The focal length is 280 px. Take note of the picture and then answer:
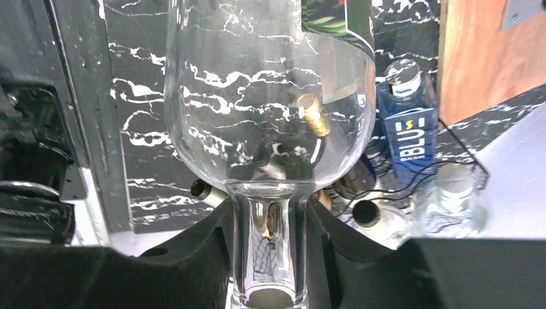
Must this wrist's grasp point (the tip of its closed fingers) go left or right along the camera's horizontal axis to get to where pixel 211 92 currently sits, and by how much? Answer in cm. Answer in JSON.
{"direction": "left", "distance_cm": 1.7}

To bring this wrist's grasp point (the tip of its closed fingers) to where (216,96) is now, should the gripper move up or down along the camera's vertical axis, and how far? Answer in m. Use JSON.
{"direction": "up", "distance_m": 0.038}

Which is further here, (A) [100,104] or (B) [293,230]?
(A) [100,104]

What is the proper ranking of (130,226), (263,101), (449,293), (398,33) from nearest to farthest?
(449,293)
(263,101)
(398,33)
(130,226)

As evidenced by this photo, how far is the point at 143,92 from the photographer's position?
0.295 metres

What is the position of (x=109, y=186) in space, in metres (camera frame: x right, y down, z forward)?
(-0.243, 0.043, 0.411)

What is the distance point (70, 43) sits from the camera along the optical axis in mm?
243

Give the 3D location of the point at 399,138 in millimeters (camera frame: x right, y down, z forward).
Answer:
(159, -24, 351)

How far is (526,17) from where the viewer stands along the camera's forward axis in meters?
0.319

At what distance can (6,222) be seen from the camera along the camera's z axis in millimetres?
226

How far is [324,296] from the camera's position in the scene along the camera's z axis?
0.067m

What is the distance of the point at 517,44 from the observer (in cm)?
35.5

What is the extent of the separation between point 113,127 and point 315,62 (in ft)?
1.029

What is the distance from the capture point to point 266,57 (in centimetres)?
7.9

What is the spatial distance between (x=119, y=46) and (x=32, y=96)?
10.8cm

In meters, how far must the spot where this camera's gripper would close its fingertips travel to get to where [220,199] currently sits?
0.256

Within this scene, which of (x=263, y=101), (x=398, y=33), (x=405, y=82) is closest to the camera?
(x=263, y=101)

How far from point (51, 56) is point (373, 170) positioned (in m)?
0.439

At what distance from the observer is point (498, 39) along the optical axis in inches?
13.37

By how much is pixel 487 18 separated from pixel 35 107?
495 millimetres

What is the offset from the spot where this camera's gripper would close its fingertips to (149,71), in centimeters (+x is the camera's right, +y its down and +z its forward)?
(-12.2, -10.5, 12.9)

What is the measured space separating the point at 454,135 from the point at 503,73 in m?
0.156

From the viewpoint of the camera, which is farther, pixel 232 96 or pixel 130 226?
pixel 130 226

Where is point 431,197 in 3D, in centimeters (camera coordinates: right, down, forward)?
(19.6, 4.9, 34.4)

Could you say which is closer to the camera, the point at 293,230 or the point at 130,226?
the point at 293,230

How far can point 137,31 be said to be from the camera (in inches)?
9.64

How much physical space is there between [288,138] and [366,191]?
38.5 cm
